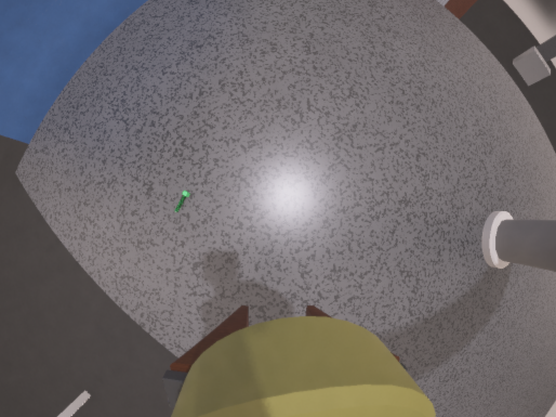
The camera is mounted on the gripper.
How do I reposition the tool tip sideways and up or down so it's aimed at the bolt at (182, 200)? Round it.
10cm to the left / 7cm up.
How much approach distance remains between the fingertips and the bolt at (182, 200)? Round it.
13cm.
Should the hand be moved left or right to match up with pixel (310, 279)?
Right.
